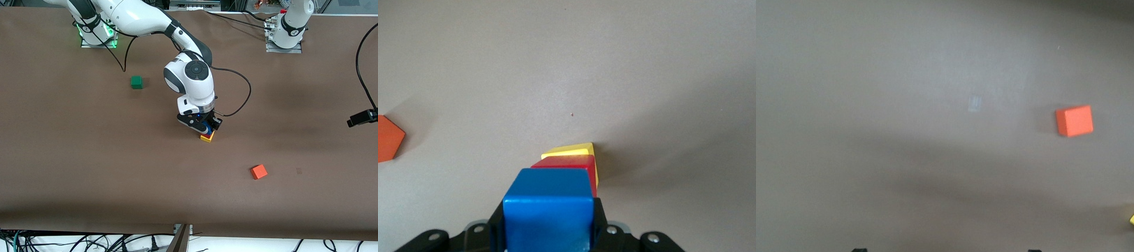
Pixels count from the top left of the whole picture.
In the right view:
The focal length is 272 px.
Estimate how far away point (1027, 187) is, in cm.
57.1
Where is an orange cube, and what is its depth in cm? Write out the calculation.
Pixel: (1074, 119)
Opposite edges: (1057, 124), (1092, 118)
Apparent size = √((1092 − 1057)² + (124 − 118)²) = 36 px
Physical size ≈ 6.4 cm
Depth = focal length × physical size ÷ apparent size = 272 × 6.4 ÷ 36 = 48.4 cm
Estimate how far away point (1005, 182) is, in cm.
56.8
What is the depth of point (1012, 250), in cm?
59.4
